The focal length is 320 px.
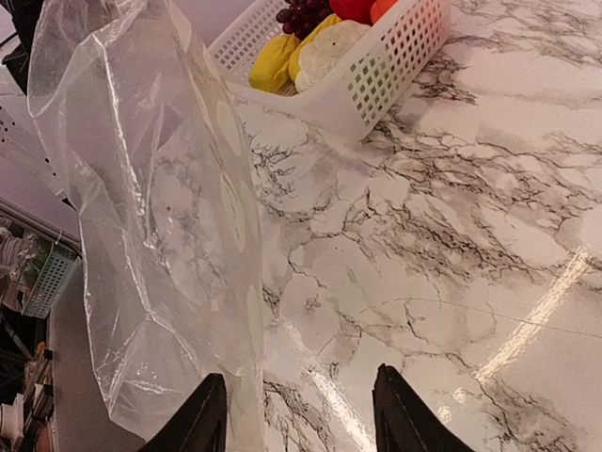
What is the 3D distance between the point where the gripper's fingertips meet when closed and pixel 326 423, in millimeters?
155

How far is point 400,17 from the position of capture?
0.21 m

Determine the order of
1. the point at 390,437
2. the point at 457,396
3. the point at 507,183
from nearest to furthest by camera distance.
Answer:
the point at 390,437, the point at 457,396, the point at 507,183

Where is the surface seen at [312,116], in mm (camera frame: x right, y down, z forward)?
(16, -88, 259)

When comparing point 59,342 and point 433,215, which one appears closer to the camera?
point 433,215

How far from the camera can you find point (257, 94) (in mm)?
273

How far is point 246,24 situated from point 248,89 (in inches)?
10.59

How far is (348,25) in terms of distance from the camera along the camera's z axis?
0.30m

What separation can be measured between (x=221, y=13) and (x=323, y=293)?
26.80 inches

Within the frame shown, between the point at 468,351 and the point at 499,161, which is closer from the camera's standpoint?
the point at 468,351

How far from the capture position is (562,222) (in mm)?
172

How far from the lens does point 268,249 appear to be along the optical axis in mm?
329

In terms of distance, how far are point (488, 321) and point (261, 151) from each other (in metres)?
0.34

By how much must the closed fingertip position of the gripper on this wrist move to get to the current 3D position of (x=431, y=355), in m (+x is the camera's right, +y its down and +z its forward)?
(0.092, 0.037, 0.100)

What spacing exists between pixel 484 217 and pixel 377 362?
13.2 cm

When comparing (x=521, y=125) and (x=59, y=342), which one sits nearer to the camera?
(x=521, y=125)

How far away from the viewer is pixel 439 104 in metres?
0.28

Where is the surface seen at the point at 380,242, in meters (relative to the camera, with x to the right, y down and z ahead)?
(0.071, 0.016, 0.258)

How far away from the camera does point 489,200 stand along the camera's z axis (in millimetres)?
214

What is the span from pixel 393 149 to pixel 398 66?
0.08 meters

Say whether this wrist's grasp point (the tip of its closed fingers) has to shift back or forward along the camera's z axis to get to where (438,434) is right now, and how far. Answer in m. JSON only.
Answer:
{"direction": "back", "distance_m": 0.037}

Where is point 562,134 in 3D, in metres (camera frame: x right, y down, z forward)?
(0.217, -0.072, 0.191)

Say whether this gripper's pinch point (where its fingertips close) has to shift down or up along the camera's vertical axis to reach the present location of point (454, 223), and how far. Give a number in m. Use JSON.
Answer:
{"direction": "up", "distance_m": 0.052}

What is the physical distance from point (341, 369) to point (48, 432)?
765 mm

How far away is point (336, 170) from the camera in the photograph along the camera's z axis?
0.32 metres

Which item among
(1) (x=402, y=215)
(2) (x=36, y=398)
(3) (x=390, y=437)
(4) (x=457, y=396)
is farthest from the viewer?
(2) (x=36, y=398)

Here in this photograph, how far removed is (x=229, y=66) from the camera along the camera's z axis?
1.571 ft
